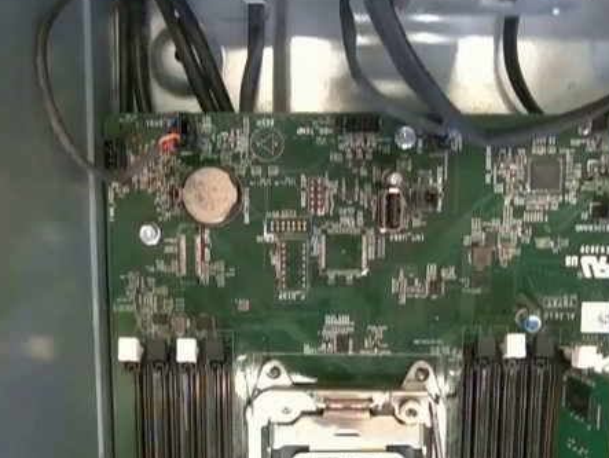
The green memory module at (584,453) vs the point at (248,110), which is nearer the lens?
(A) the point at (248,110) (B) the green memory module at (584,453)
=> (B)
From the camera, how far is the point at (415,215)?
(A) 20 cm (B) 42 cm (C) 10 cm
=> (A)
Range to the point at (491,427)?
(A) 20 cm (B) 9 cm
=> (A)
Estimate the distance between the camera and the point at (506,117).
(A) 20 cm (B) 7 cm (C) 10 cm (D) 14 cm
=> (A)
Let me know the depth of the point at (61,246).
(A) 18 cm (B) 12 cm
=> (A)
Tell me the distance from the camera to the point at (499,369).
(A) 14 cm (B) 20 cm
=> (B)
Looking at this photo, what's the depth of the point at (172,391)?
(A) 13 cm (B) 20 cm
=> (B)
